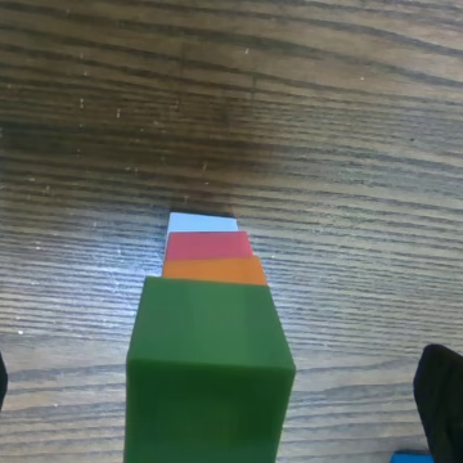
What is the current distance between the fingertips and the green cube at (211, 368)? Right now, the green cube at (211, 368) is 2.3 centimetres from the gripper tips.
